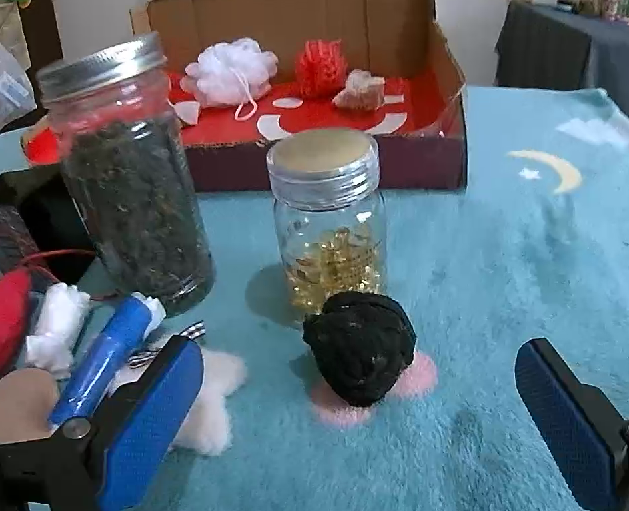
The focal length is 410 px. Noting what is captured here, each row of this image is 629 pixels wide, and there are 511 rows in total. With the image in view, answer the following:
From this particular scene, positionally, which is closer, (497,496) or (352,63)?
(497,496)

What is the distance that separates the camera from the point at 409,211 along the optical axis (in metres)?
0.241

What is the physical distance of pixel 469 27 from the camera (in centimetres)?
115.8

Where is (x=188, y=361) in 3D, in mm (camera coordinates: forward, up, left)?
(108, -30, 35)

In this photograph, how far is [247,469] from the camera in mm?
131

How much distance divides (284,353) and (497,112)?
0.322 meters

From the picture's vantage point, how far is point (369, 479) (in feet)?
0.406

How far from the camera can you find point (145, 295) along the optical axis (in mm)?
188

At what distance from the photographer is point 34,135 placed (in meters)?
0.293

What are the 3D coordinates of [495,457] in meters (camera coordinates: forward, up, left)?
(0.120, -0.071, -0.060)

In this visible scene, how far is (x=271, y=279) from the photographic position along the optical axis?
0.209m

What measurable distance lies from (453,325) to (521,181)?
0.143 meters

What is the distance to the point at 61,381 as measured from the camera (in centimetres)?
16.5

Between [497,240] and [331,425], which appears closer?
[331,425]

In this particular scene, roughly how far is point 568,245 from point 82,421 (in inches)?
9.05

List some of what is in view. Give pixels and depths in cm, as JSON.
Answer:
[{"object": "black yarn ball", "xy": [360, 355], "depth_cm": 13.4}]

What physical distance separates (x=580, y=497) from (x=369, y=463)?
3.09 inches

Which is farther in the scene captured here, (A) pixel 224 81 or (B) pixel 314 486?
(A) pixel 224 81
